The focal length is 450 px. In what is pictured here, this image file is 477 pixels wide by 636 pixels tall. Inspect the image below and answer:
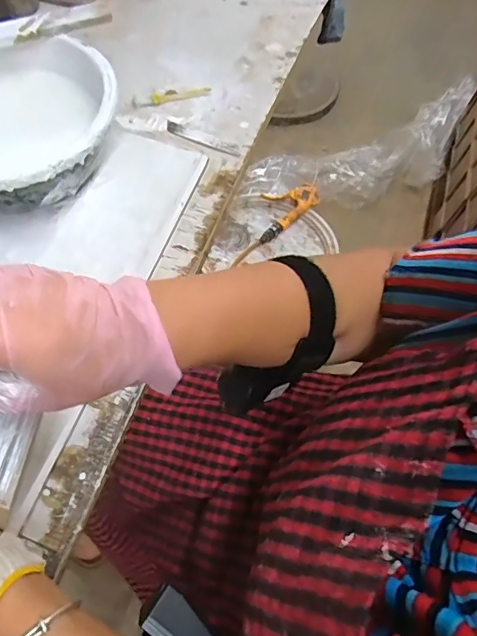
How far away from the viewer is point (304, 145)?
5.618 ft

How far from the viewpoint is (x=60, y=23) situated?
488 mm

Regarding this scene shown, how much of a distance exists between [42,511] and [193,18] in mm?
703

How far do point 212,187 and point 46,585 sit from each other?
42.0 centimetres

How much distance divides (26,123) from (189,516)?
47.4 cm

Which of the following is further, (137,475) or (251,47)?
(251,47)

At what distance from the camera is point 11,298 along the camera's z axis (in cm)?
21.1

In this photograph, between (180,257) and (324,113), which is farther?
(324,113)

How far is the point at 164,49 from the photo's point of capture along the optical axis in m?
0.651

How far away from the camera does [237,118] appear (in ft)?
1.942

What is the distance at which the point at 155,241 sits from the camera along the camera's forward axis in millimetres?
467

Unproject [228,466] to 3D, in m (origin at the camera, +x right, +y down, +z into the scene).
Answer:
(-0.013, 0.145, 0.429)

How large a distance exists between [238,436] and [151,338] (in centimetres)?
23.8

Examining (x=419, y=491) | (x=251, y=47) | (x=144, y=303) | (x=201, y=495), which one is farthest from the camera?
(x=251, y=47)

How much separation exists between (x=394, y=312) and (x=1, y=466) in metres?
0.263

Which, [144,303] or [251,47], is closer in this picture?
[144,303]

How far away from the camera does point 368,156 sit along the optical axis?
1.564m

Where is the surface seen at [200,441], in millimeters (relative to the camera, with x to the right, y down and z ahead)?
(-41, 127, 446)

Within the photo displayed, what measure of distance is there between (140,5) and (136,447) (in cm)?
65.2

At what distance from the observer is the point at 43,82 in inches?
19.76

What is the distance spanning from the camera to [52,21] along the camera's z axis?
0.490m

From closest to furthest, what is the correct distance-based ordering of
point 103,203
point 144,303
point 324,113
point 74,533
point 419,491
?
point 419,491 → point 144,303 → point 74,533 → point 103,203 → point 324,113

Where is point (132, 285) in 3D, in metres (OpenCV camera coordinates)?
(-0.061, -0.016, 0.248)
